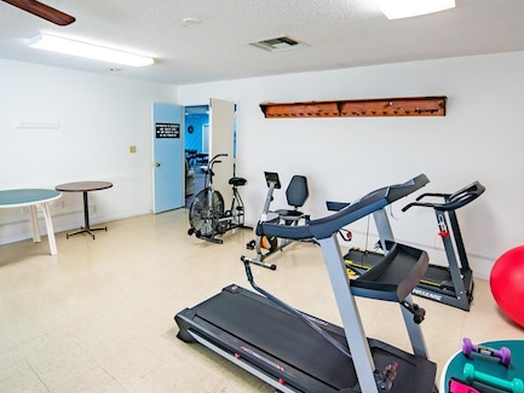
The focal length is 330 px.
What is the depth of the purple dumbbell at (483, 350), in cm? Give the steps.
Opposite edges: (461, 346), (511, 358)
Actual span ≈ 20.6 cm
Span in pixels = √((511 − 461)² + (358 − 346)²) = 51 px
Distance from the camera = focal length × actual span ÷ span in pixels = 330 × 20.6 ÷ 51 = 133.3 cm
